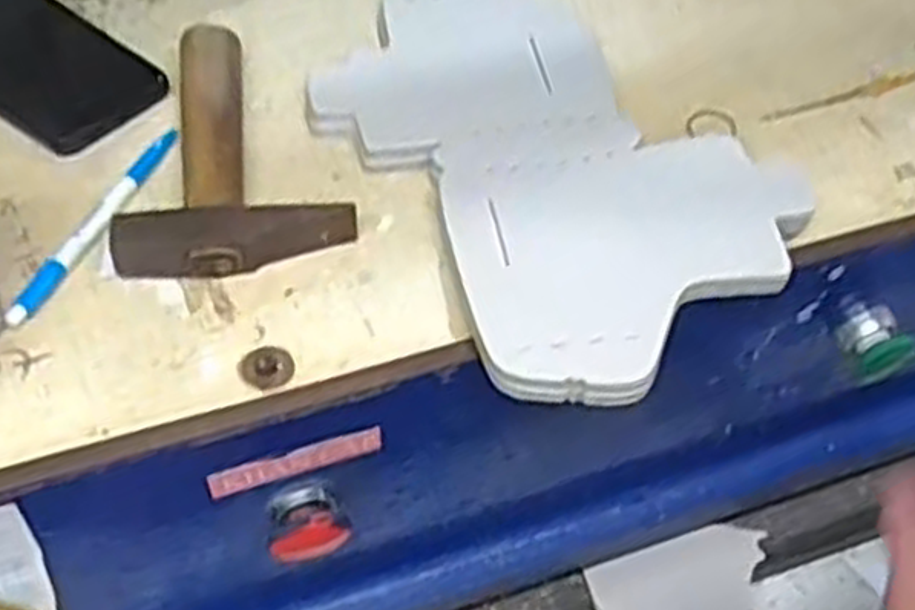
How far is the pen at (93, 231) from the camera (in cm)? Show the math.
Edge pixels: (171, 129), (8, 327)
True size across the view: about 12.5 cm
Size in pixels = sqrt((171 - 8)^2 + (327 - 129)^2) = 256 px
Focal length: about 1100 px
Distance from the camera = focal length * true size / size in pixels = 1100 * 12.5 / 256 = 53.7 cm
